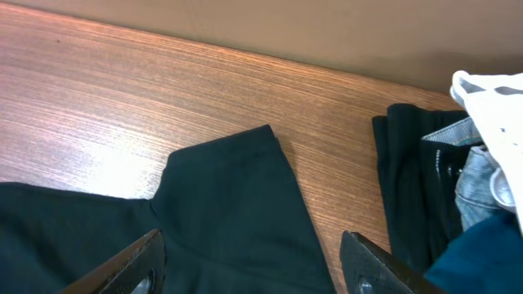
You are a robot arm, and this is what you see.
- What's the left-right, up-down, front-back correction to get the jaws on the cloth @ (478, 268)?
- 5.4 in right / 2.6 in down / 1.9 in forward.
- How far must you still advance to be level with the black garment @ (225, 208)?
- 5.6 in.
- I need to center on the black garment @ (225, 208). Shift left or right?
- Left.
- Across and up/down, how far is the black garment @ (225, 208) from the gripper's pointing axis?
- 1.3 in left / 3.7 in down.
